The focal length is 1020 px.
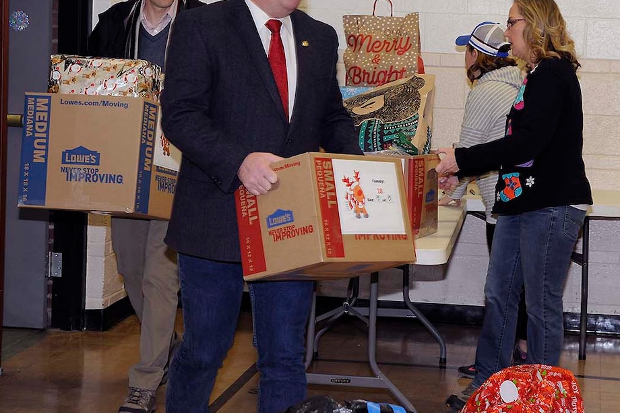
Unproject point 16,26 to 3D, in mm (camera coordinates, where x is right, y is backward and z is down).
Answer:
(-1385, -4881, -852)

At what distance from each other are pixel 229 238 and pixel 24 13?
2.60m

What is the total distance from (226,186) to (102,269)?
256 centimetres

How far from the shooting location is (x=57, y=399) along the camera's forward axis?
4075 mm

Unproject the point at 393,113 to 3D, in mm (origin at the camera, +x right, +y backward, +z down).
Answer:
(311, -3770, -344)

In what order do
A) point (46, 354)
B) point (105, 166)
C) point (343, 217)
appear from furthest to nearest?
point (46, 354)
point (105, 166)
point (343, 217)

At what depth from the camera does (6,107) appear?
430 cm

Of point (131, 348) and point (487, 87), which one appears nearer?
point (487, 87)

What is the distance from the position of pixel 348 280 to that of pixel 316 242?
3.01 meters

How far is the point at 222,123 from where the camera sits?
2.76m

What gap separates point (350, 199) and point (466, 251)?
3010mm

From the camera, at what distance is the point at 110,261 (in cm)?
508

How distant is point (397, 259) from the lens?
258cm

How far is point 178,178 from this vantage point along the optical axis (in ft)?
9.70

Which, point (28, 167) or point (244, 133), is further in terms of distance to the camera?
point (28, 167)

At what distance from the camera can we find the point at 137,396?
3882mm

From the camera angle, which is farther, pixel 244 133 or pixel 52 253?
pixel 52 253

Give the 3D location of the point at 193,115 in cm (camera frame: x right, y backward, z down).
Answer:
(-30, -268, -24)

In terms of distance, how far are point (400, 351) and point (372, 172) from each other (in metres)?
2.48

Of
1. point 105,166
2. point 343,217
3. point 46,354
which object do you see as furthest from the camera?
point 46,354

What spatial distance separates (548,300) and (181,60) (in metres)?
1.71

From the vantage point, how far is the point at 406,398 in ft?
13.5

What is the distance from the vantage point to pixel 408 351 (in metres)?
4.92
